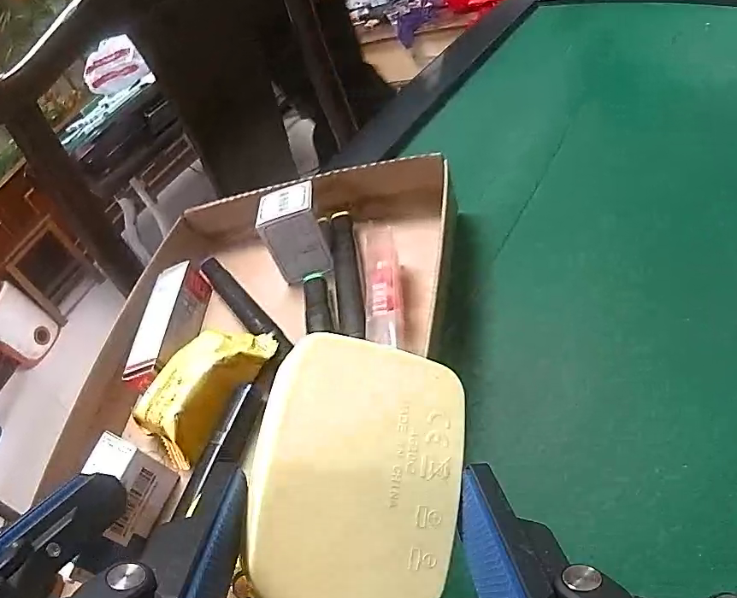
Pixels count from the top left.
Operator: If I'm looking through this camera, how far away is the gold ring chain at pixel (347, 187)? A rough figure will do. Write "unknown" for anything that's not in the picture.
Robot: unknown
